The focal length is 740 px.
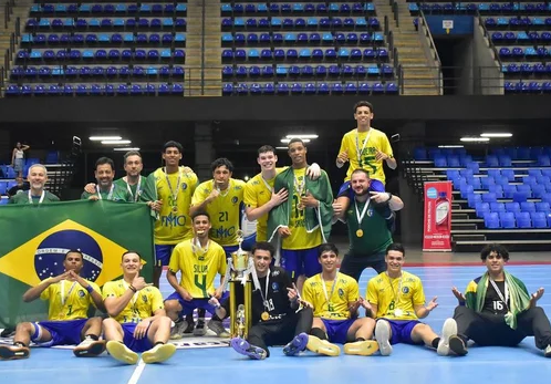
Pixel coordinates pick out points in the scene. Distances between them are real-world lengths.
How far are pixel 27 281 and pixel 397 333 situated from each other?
12.5ft

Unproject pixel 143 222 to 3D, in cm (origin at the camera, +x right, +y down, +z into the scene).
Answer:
(-141, 33, 787)

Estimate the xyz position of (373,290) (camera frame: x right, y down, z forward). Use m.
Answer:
(0.94, 0.95, 7.15)

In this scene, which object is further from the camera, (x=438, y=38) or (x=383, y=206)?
(x=438, y=38)

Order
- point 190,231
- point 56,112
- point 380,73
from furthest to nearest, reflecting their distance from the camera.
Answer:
1. point 380,73
2. point 56,112
3. point 190,231

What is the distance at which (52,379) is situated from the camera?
223 inches

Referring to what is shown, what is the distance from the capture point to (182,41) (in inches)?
1081

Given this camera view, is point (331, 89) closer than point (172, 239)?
No

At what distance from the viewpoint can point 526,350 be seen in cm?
691

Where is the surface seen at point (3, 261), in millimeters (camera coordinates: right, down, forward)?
(-2858, 733, 7720)

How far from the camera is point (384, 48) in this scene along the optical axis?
2671 centimetres

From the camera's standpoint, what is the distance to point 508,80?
2534cm

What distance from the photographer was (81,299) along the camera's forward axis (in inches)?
279

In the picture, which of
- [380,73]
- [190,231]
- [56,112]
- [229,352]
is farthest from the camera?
[380,73]

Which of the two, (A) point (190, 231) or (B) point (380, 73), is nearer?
(A) point (190, 231)

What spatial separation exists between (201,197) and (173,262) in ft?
2.42

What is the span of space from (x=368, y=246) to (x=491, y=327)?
151 cm

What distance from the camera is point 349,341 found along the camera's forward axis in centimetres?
701

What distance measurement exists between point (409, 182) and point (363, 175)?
1460cm

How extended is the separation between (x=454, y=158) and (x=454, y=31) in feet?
24.9

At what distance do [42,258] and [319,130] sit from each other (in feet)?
56.3

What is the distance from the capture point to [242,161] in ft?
92.7

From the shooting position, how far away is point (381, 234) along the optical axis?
7814 mm
